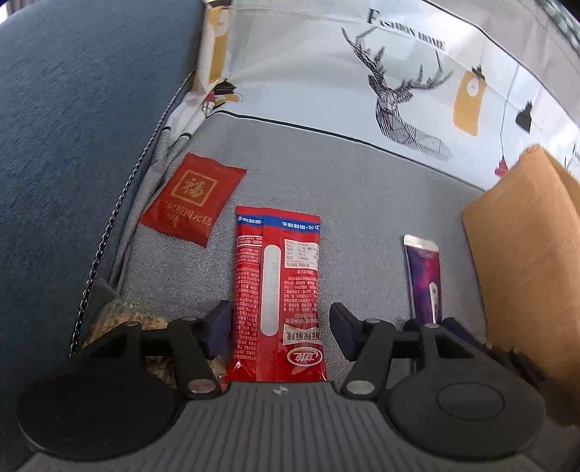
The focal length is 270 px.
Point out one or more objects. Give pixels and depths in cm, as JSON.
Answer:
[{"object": "long red packet", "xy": [278, 286], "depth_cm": 16.9}, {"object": "grey cushion", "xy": [362, 189], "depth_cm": 24.2}, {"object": "dark red pouch", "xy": [190, 198], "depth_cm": 19.3}]

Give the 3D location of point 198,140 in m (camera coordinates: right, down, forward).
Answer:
(-0.079, -0.097, 0.234)

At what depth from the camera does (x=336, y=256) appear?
0.20 metres

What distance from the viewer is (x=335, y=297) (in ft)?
0.60

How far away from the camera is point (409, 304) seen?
192 millimetres

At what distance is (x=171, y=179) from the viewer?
20.0cm

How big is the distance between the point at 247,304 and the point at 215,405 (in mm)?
106

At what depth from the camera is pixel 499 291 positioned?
0.19 metres

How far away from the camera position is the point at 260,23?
0.27m

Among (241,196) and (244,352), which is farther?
(241,196)

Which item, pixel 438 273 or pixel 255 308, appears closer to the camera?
pixel 255 308

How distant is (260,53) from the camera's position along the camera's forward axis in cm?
29.6

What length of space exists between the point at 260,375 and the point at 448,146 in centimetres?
39.2

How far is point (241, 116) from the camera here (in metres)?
0.27

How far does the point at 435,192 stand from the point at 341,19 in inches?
10.54

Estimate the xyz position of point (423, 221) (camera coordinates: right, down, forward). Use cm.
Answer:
(14.0, -2.1, 24.0)

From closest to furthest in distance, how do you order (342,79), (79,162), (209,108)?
1. (79,162)
2. (209,108)
3. (342,79)

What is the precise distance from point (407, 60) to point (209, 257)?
0.37m
